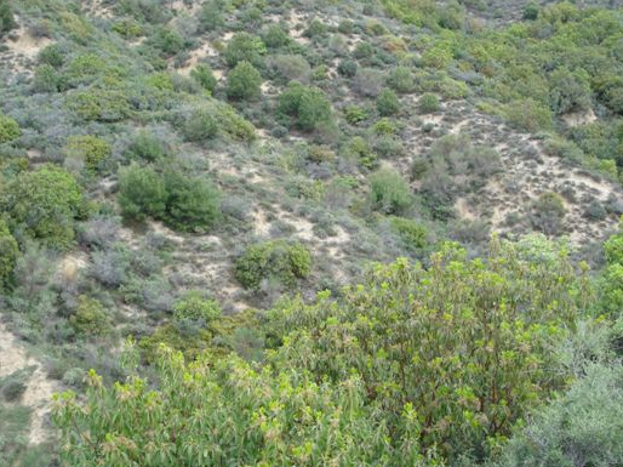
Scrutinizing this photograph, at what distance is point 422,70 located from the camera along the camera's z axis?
41239 mm

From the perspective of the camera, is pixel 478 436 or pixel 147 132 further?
pixel 147 132

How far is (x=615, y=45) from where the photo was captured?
50.2 meters

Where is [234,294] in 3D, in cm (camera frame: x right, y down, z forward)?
(-234, 184, 1881)

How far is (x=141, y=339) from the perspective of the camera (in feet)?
52.1

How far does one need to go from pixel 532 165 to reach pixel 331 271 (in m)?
17.1

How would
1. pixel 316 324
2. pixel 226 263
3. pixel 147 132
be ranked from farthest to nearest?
pixel 147 132 → pixel 226 263 → pixel 316 324

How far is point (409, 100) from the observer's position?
38557 millimetres

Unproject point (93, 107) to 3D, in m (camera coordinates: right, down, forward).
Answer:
(-9.24, -5.35, 26.60)

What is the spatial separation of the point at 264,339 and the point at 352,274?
7.45 metres

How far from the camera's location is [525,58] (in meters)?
48.2

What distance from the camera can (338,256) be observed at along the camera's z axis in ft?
72.0

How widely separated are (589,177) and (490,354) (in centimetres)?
2730

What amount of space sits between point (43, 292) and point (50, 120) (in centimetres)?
1160

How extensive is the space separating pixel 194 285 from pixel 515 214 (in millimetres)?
17804

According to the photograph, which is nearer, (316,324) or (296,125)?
(316,324)

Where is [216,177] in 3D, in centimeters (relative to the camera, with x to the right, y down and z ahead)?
(-377, -221, 2470)

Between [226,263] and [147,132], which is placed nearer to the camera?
[226,263]

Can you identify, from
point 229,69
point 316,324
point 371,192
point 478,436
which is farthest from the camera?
point 229,69

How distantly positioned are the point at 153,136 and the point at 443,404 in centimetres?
1938

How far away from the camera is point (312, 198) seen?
84.8 ft

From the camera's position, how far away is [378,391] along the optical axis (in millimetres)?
7943

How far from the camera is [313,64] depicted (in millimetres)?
40012
